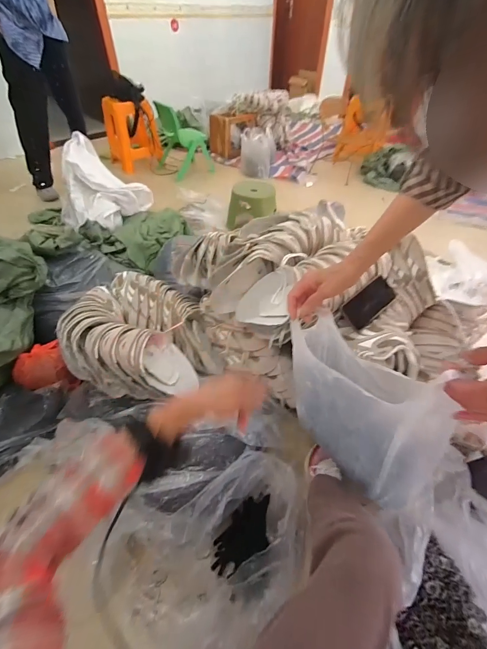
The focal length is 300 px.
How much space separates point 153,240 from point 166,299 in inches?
25.66

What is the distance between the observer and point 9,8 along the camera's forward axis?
5.107 ft

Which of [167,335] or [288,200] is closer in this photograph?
[167,335]

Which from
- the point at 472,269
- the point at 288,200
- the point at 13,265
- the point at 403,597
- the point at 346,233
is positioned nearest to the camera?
the point at 403,597

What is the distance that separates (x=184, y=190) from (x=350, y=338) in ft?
6.025

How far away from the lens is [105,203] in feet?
5.725

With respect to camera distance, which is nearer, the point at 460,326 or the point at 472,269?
the point at 460,326

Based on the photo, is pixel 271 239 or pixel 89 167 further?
pixel 89 167

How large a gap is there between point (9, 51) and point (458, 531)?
2.843 meters

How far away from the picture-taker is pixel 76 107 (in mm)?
2080

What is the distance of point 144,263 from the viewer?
1.518 meters

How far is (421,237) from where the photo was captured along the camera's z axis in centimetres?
214.0

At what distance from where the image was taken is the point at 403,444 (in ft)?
1.510

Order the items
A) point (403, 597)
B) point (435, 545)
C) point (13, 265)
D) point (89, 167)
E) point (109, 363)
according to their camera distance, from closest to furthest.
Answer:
point (403, 597)
point (435, 545)
point (109, 363)
point (13, 265)
point (89, 167)

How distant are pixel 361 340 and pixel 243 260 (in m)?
0.367

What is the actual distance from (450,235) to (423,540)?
213.0 cm

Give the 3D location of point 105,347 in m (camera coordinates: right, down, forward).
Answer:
(-0.372, 0.059, 0.807)

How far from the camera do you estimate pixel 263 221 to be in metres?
0.924

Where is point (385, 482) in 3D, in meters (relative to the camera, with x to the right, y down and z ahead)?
(0.241, 0.268, 0.526)

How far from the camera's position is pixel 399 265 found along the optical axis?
2.730ft

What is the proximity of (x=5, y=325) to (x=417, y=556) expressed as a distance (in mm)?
1263

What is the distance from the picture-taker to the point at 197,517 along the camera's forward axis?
2.337 feet

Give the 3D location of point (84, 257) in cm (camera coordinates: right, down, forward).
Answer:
(-71.8, -30.7, 133.4)
